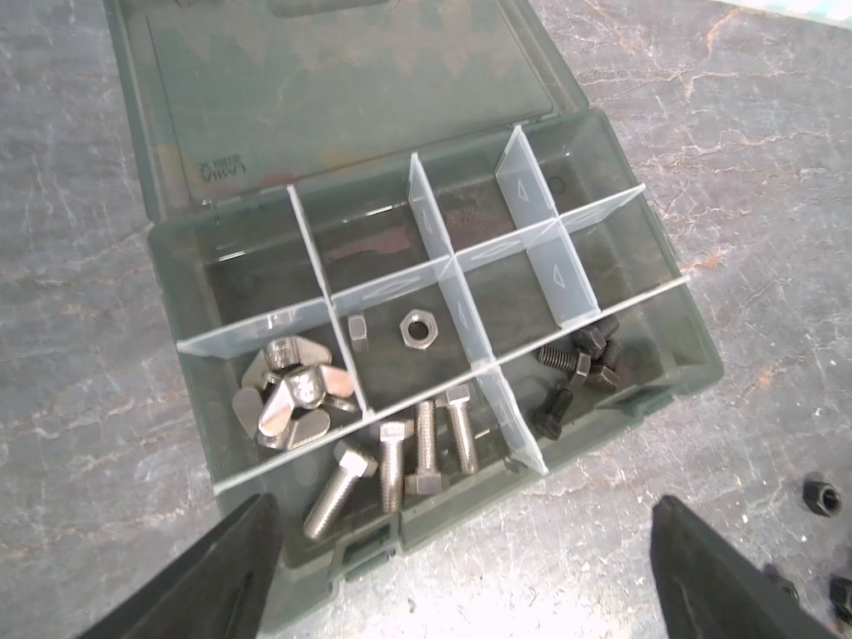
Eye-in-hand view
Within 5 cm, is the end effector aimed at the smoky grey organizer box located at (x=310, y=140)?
no
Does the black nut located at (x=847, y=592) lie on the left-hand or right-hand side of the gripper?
right
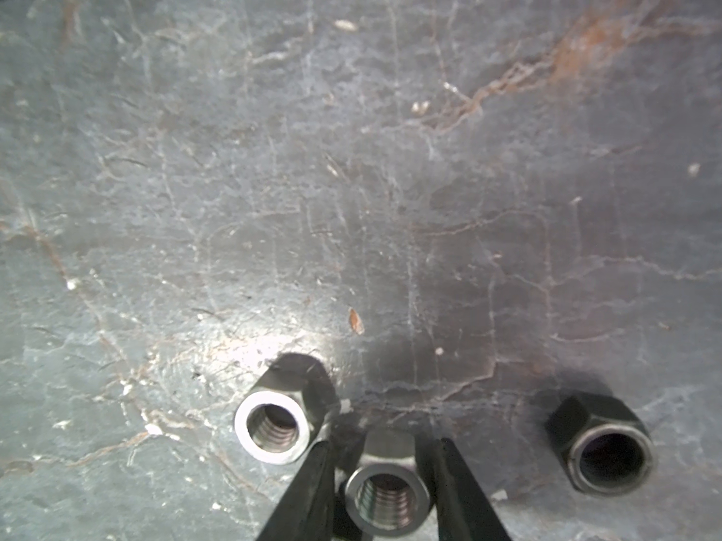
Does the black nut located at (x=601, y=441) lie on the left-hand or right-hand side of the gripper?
right
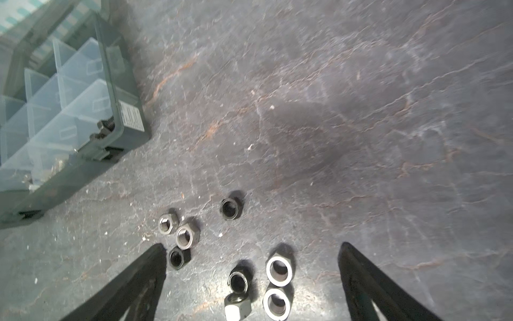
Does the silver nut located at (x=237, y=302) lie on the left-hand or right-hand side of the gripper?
left
